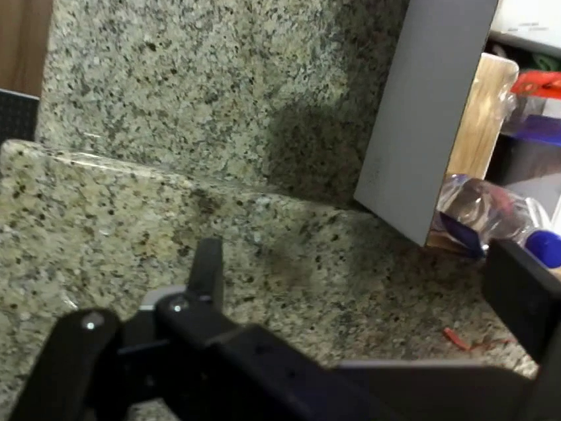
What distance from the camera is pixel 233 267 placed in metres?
0.608

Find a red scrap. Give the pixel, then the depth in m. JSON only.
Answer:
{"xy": [457, 339], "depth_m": 0.678}

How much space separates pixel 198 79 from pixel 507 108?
395 mm

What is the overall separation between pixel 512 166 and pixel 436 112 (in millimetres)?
186

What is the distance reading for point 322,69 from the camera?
0.693 m

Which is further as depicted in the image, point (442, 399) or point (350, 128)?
point (350, 128)

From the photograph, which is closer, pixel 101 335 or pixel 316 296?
pixel 101 335

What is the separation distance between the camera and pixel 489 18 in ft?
1.476

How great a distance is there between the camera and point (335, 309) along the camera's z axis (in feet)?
2.103

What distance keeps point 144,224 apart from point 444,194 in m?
0.347

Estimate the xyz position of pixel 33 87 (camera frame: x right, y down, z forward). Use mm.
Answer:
(-740, -370, 1433)

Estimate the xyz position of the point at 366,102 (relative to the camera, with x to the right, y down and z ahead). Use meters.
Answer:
(0.125, -0.157, 0.710)

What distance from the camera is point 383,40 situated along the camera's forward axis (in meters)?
0.696

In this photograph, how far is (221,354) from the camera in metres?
0.091

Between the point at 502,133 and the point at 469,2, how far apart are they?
16.7 centimetres

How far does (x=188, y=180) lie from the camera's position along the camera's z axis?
0.584 m

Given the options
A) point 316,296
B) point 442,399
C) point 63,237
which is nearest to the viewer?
point 442,399

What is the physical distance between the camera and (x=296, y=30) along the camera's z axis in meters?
0.678
